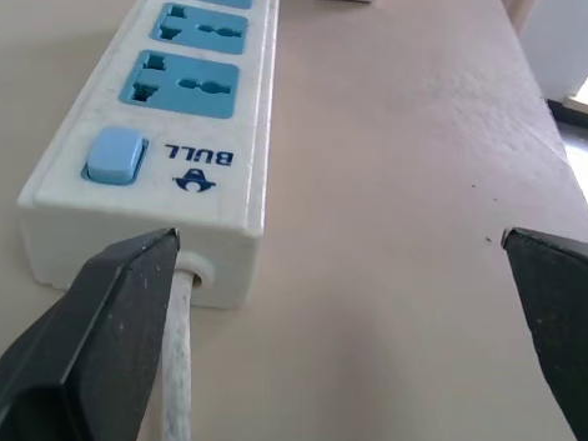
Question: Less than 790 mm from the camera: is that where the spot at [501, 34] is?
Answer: yes

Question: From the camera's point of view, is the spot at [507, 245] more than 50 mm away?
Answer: yes

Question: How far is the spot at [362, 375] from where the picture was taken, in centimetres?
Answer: roughly 13 cm

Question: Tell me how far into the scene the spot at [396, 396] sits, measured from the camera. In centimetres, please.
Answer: roughly 13 cm

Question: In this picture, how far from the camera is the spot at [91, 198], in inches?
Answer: roughly 5 in

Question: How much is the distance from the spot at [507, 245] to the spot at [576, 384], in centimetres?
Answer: roughly 3 cm

